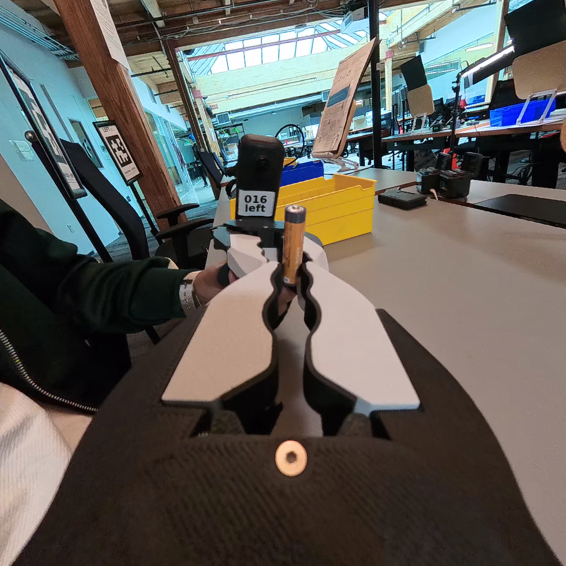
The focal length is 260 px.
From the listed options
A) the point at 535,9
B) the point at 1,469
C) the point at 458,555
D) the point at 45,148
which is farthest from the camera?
the point at 535,9

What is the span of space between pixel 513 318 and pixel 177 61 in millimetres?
6541

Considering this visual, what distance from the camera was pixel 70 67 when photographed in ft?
15.072

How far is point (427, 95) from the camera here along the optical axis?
2.195 meters

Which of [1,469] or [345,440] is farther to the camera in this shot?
[1,469]

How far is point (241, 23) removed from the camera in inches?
186.67

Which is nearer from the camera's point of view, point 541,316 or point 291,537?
point 291,537

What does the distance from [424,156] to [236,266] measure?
151.07 inches

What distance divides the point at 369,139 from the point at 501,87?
1.673 metres

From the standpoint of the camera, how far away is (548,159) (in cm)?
163.0

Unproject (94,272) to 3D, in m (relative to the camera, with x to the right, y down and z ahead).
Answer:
(-0.257, -0.015, 0.364)

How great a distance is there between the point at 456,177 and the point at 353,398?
2.286 feet

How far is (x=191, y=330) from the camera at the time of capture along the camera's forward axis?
0.087m

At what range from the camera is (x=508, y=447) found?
165 mm

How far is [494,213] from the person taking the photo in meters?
0.483

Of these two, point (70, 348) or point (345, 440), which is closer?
point (345, 440)

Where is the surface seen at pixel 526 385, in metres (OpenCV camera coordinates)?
(0.191, 0.080, 0.196)

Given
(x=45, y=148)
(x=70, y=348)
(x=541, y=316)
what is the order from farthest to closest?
1. (x=45, y=148)
2. (x=70, y=348)
3. (x=541, y=316)

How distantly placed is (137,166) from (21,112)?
3322 mm

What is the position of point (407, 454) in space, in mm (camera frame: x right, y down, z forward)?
(25, 34, 51)

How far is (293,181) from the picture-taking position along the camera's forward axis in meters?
0.880

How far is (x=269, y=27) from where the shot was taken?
486.6 centimetres

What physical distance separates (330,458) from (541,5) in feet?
7.086
